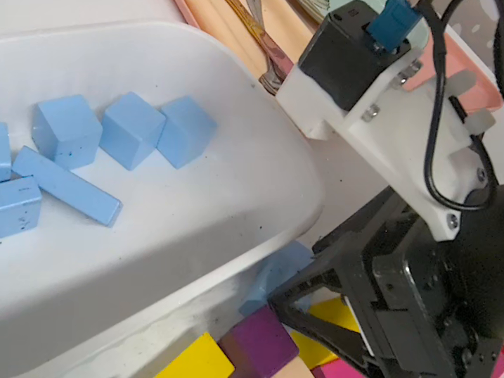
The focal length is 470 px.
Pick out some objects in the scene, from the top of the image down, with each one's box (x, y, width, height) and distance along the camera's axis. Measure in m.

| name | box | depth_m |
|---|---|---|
| blue block | [100, 93, 66, 77] | 0.297 |
| blue block | [32, 95, 71, 74] | 0.278 |
| blue block | [157, 96, 60, 72] | 0.315 |
| blue block | [13, 147, 109, 80] | 0.258 |

